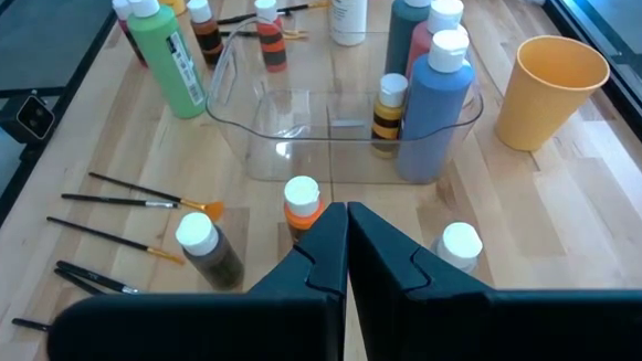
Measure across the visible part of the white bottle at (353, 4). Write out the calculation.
True size ~ 4.8 cm
Opposite edges: (333, 4), (367, 4)
Apparent size = 367 - 333 = 34 px
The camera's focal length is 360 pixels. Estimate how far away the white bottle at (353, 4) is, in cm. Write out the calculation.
Distance from the camera = focal length * true size / apparent size = 360 * 4.8 / 34 = 50.8 cm
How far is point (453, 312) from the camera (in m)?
0.045
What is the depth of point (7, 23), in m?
2.247
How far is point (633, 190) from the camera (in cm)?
37.1
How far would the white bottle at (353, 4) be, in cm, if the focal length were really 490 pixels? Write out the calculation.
Distance from the camera = focal length * true size / apparent size = 490 * 4.8 / 34 = 69.2 cm
